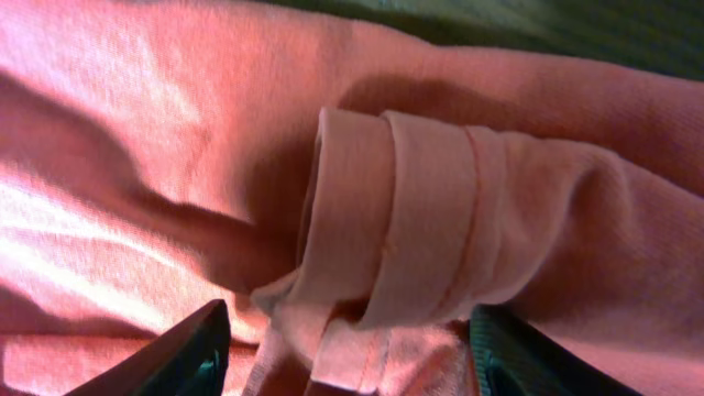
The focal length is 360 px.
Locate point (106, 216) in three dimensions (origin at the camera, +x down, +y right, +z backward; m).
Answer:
(0.005, -0.061, -0.089)

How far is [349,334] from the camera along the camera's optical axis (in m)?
0.084

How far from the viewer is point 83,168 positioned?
89 mm

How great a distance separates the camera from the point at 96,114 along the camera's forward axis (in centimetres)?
8.6

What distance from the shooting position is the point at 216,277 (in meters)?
0.093

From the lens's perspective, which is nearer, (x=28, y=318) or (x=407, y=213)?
(x=407, y=213)

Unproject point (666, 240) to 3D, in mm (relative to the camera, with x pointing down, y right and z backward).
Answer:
(9, 67, -74)

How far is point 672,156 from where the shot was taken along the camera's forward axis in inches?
3.09

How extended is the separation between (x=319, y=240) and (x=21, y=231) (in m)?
0.090

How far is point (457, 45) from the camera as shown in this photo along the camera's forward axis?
0.080 m

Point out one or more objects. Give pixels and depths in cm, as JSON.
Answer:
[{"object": "rolled sleeve hem", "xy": [407, 220], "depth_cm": 6.7}]

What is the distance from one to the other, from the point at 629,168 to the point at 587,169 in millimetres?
11

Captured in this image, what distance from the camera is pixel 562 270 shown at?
78 mm

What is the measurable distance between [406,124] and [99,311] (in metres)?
0.109

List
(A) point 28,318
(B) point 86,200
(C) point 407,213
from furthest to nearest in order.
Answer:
(A) point 28,318, (B) point 86,200, (C) point 407,213

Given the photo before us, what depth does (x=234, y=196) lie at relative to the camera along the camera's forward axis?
89 mm

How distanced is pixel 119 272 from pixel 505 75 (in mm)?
112

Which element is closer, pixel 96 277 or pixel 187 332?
pixel 187 332
